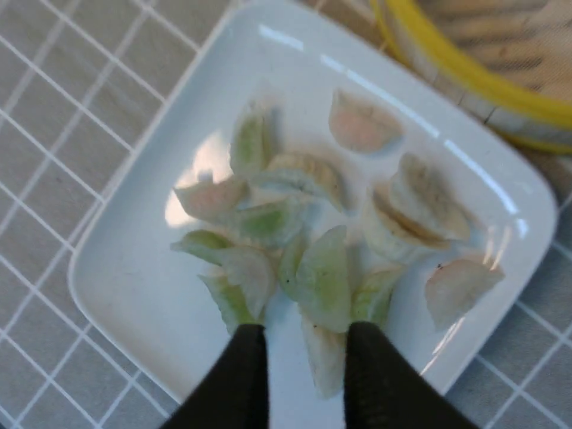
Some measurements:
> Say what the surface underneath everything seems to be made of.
It seems to be made of tile, or a covering printed to look like tile.
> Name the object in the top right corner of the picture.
a yellow-rimmed basket or container
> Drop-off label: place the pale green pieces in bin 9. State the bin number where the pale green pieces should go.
bin 9
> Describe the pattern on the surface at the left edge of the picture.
a grid of pale lines
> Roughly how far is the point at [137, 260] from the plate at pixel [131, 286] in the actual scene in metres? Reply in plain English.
A string stretched from the point at [137, 260] to the plate at pixel [131, 286] would measure 0.018 m.
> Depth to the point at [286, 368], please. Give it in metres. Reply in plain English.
Along the camera's viewing axis, the point at [286, 368] is 0.347 m out.
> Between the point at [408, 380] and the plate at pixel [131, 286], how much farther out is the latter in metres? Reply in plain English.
The plate at pixel [131, 286] is more remote from the camera than the point at [408, 380] by 0.284 m.
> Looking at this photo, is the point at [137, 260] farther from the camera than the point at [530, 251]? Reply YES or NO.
YES
